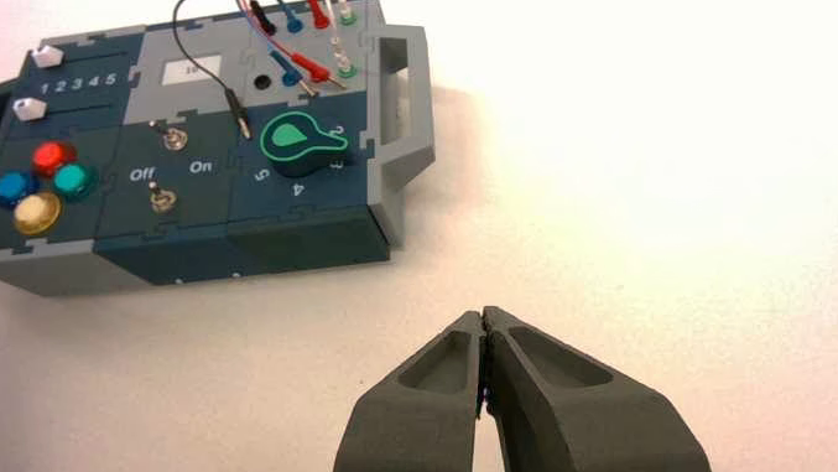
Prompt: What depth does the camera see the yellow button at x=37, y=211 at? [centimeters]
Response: roughly 37.8 centimeters

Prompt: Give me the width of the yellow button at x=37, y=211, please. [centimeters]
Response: roughly 3.1 centimeters

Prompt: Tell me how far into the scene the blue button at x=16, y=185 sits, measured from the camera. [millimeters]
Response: roughly 390 millimeters

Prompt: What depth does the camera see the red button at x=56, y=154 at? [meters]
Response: roughly 0.398 meters

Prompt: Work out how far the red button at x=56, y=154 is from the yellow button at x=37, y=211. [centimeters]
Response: roughly 4.9 centimeters

